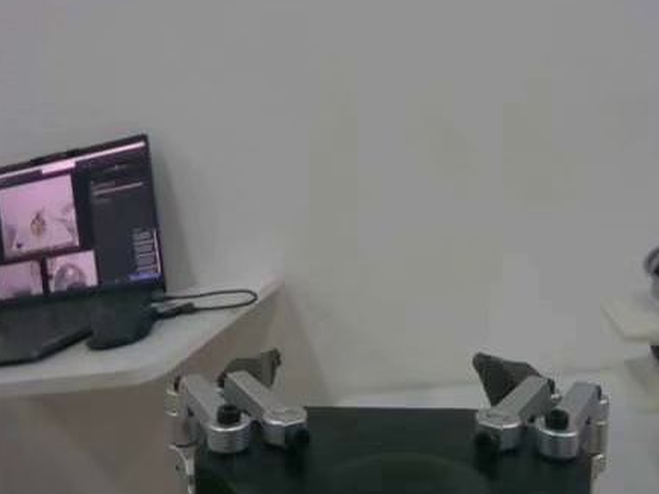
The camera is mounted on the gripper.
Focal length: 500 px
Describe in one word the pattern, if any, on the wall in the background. Plain
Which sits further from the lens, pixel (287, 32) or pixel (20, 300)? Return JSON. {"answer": "pixel (20, 300)"}
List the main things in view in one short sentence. An open laptop, a dark object with a cable on a white surface, a pale wall and a black and silver gripper are in view.
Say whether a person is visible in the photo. No, nobody is visible.
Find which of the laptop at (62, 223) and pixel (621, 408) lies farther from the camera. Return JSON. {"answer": "laptop at (62, 223)"}
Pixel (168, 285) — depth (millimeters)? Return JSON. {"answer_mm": 851}
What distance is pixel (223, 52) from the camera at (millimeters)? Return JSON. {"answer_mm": 785}
